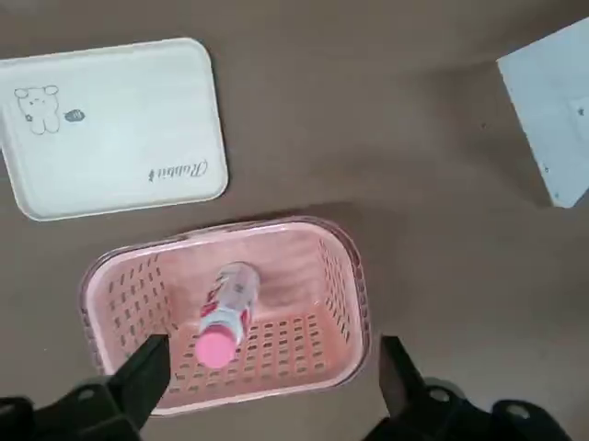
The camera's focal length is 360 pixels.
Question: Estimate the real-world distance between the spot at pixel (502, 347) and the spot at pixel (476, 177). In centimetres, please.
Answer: 29 cm

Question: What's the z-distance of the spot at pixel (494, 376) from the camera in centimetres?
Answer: 59 cm

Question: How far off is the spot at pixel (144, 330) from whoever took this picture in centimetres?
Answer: 46 cm

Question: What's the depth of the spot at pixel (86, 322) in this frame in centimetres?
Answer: 37 cm

